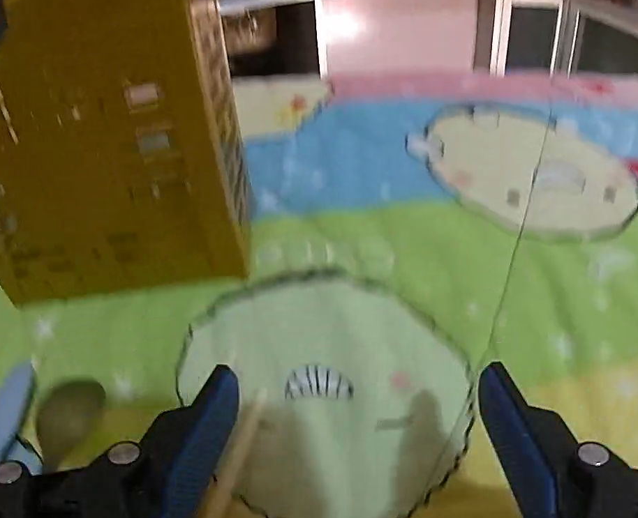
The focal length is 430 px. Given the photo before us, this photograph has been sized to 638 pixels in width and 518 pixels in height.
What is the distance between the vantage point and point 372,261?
0.202 metres

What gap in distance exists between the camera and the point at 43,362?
6.93 inches

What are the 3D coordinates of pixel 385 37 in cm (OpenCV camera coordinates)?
(17.6, -61.9, 108.1)

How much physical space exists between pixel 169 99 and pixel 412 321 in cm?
13.1

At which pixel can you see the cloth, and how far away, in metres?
[565, 286], 0.173 metres

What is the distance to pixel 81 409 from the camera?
0.504 ft

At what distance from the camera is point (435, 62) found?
47.09 inches

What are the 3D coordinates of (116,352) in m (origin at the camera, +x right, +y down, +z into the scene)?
(-0.092, 0.042, 0.177)

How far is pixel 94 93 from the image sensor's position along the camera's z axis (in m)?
0.140

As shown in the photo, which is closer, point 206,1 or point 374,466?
point 374,466

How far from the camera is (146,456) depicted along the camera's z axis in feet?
0.252

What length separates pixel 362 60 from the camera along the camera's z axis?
1.105 metres

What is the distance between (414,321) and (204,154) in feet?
0.358

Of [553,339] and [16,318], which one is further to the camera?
[16,318]

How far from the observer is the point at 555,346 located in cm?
15.4

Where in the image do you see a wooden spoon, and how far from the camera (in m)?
(67, 414), 0.152 m

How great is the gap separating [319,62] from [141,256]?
0.975 m

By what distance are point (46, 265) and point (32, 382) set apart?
0.061m

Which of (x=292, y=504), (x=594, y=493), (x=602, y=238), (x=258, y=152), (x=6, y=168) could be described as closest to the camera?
(x=594, y=493)
